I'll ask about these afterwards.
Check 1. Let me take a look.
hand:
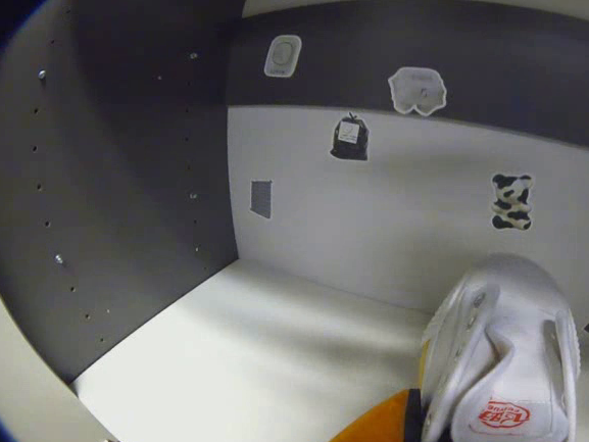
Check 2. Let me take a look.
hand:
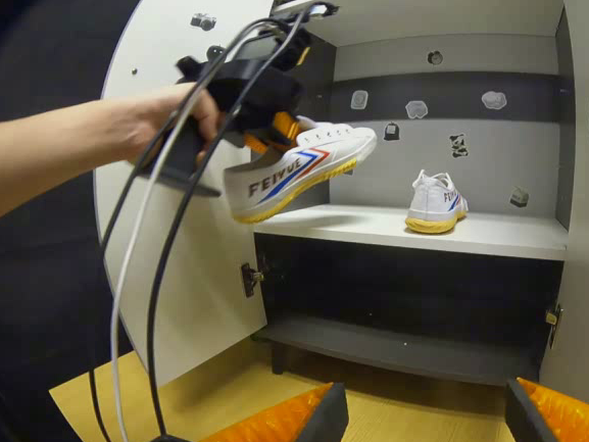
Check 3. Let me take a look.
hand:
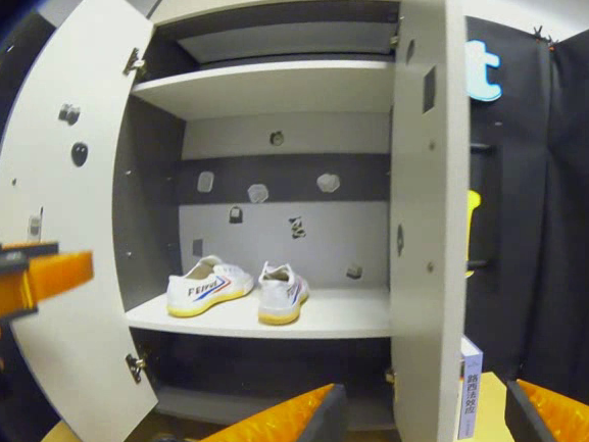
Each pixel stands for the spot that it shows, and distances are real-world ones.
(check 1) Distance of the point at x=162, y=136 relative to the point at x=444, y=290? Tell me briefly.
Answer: roughly 305mm
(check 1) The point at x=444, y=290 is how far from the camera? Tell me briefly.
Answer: Estimated at 259mm.
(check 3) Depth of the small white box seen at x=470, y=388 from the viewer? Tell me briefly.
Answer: 480mm or so.
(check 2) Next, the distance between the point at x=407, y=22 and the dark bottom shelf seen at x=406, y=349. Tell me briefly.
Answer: 676mm
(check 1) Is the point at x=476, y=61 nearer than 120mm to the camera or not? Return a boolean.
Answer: False
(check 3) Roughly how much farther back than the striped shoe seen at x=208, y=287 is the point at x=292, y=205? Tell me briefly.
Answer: I'd say 177mm.
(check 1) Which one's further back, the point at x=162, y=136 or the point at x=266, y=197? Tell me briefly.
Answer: The point at x=266, y=197, it's more distant.
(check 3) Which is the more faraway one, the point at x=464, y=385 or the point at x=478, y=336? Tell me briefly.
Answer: Farther: the point at x=478, y=336
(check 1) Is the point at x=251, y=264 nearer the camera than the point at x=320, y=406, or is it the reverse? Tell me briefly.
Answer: The point at x=320, y=406 is closer to the camera.
